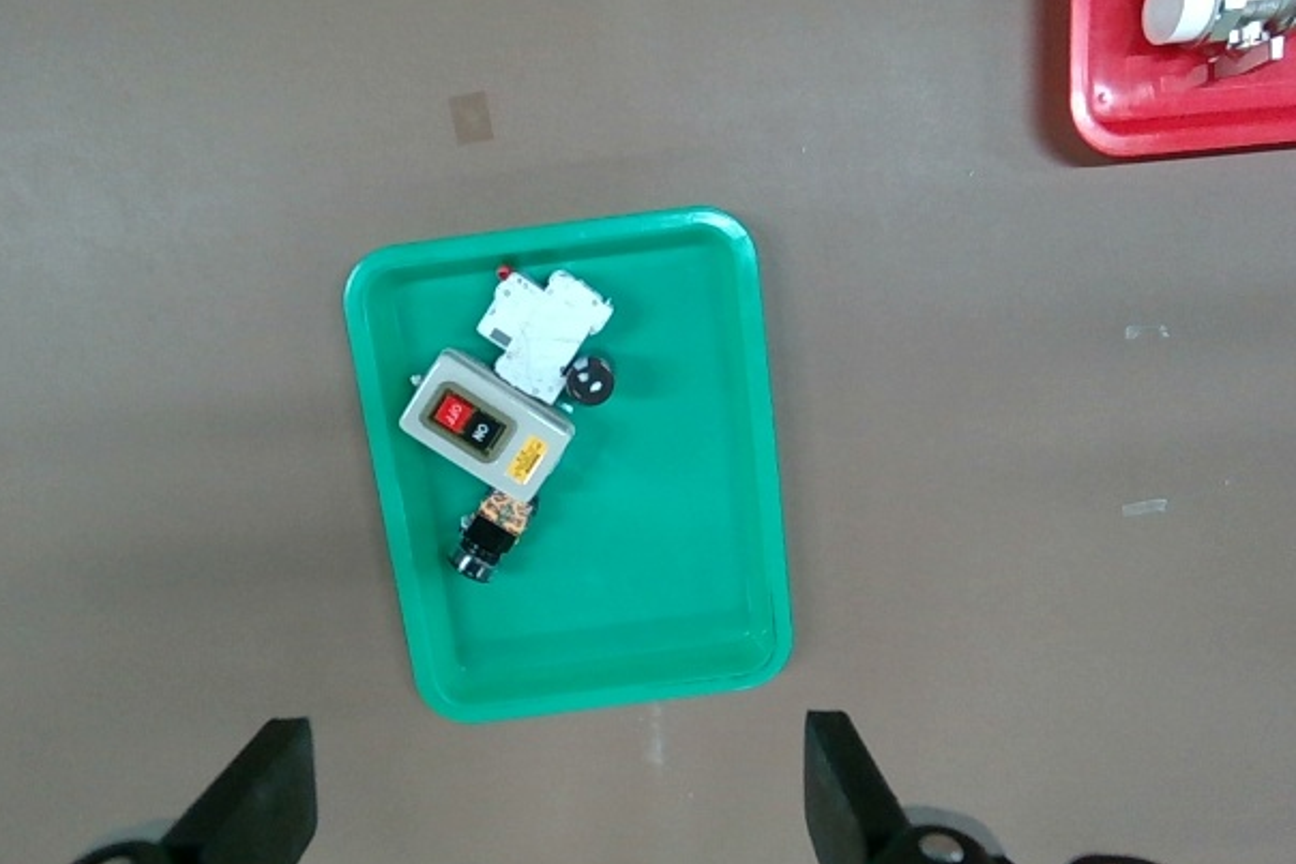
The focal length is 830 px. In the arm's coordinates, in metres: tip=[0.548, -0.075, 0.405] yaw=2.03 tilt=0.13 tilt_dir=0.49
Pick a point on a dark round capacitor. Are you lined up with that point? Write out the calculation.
Dark round capacitor: at (588, 376)
Where the gripper would land: (597, 393)
Offset right in the picture ~ -0.005 m
Offset up in the picture ~ 0.010 m
Picture right, in the arm's axes = (cos(yaw), sin(yaw)) = (cos(2.03), sin(2.03)) = (-0.443, 0.896)
Picture up, in the arm's axes = (-sin(yaw), cos(yaw)) = (-0.896, -0.443)
Move = offset right * picture right + offset up * picture up = -0.005 * (-0.443, 0.896) + 0.010 * (-0.896, -0.443) = (-0.007, -0.009) m
New position = tip + move = (0.548, -0.075) + (-0.007, -0.009) = (0.541, -0.084) m
Length of the move = sqrt((-0.007)**2 + (-0.009)**2) = 0.011 m
Lined up (within 0.02 m)? 0.011 < 0.02, so yes
